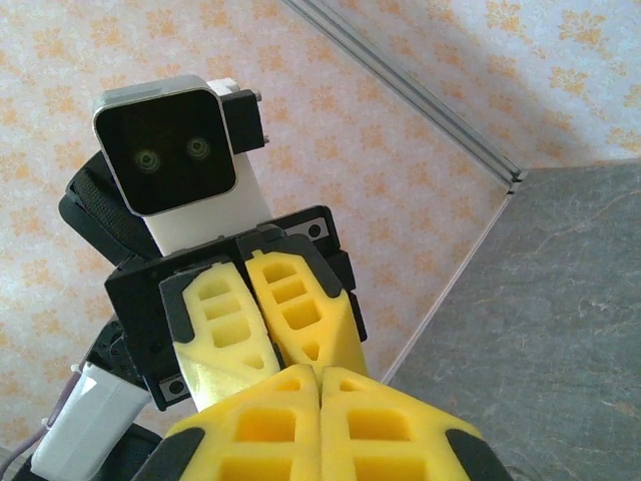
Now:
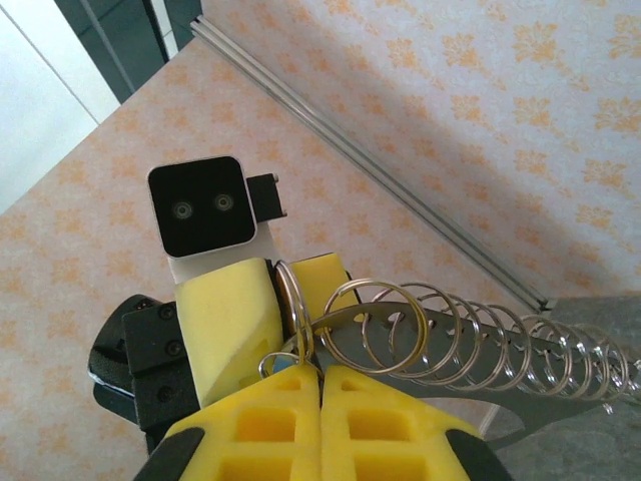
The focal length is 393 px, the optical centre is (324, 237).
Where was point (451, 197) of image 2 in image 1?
[421, 62]
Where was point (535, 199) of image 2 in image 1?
[507, 62]
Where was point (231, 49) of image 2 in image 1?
out of view
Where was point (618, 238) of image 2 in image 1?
[591, 105]
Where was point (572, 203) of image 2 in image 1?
[546, 66]
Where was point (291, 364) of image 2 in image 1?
moved
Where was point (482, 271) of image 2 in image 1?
[455, 143]
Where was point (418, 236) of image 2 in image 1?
[387, 109]
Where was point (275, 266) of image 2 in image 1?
moved
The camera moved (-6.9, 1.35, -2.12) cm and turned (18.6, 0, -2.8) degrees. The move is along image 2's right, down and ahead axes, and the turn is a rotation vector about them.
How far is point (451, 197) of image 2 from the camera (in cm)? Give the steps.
In image 1: (421, 62)
Lens distortion: small
With the camera's turn undone = (421, 62) rotated by (-18.6, 0, 2.8) degrees = (418, 204)
Disparity in x = 418 − 451 = -33 px
Pixels from centre = 418 − 324 = 94 px
Depth = (focal length × move right − pixels from centre × move ahead) ÷ disparity = (393 × (-6.9) − 94 × (-2.12)) ÷ (-33) = (-2711.7 − (-199.28)) ÷ (-33) = -2512.42 ÷ (-33) = 76.1 cm
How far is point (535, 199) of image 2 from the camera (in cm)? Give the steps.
In image 1: (507, 62)
Lens distortion: small
With the camera's turn undone = (507, 62) rotated by (-18.6, 0, 2.8) degrees = (497, 208)
Disparity in x = 497 − 535 = -38 px
Pixels from centre = 497 − 324 = 173 px
Depth = (focal length × move right − pixels from centre × move ahead) ÷ disparity = (393 × (-6.9) − 173 × (-2.12)) ÷ (-38) = (-2711.7 − (-366.76)) ÷ (-38) = -2344.94 ÷ (-38) = 61.7 cm
